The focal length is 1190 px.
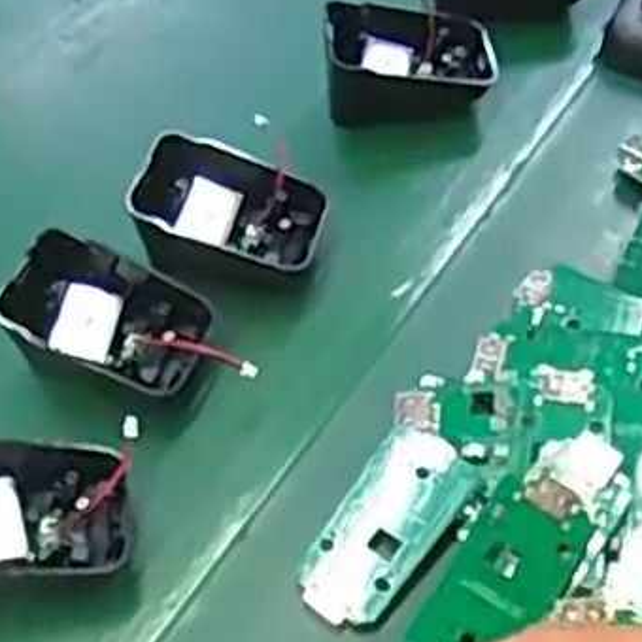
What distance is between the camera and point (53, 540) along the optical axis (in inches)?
14.54

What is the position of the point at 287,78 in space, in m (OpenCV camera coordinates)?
(-0.015, -0.113, 0.545)

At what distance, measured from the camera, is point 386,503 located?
370mm

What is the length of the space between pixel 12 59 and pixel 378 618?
0.558 m

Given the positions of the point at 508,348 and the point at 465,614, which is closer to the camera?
the point at 465,614

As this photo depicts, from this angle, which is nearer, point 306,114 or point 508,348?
point 508,348

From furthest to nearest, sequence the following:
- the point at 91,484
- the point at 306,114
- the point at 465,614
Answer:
the point at 306,114, the point at 91,484, the point at 465,614

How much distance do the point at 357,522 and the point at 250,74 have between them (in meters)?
0.253

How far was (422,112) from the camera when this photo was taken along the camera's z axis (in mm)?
489

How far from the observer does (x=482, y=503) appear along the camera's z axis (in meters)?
0.366

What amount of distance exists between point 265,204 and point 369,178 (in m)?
0.053

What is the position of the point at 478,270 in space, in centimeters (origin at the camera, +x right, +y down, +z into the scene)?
(5.7, -1.8, 43.1)

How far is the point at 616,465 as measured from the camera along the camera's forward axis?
1.167ft

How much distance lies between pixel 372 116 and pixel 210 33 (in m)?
0.107

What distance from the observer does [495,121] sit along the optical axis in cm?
49.7

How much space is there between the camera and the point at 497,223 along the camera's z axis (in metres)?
0.448

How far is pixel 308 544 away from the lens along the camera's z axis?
0.366 metres

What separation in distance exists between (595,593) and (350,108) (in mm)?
225

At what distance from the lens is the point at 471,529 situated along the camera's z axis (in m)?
0.360

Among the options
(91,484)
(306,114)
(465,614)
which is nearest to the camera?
(465,614)

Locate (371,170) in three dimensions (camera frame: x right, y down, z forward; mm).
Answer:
(20, -61, 477)

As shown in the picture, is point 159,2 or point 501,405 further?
point 159,2

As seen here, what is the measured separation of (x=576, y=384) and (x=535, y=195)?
11.0 cm
